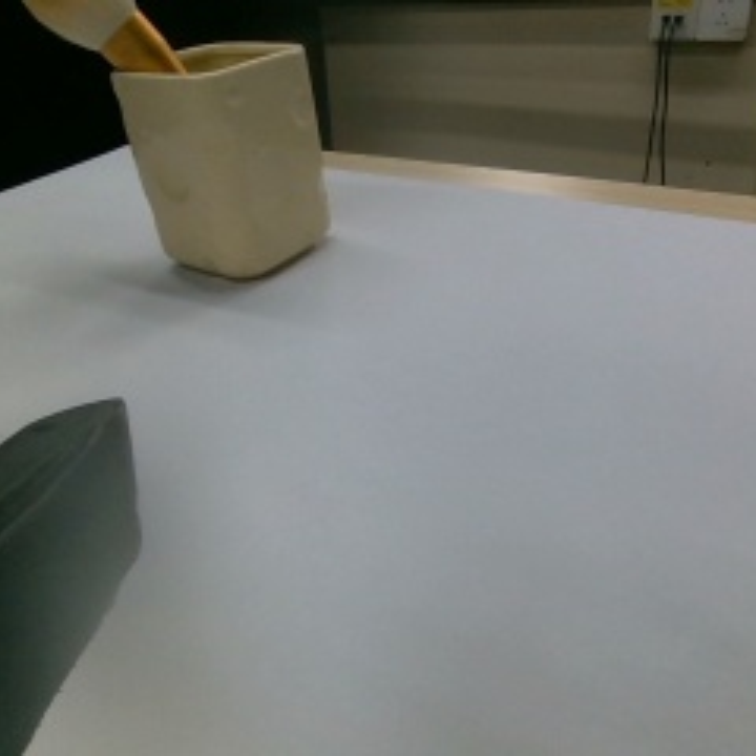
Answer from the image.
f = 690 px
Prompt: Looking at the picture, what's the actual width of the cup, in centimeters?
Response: 10

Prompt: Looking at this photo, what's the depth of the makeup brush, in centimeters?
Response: 33

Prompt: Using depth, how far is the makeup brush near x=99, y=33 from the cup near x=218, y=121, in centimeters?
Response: 7

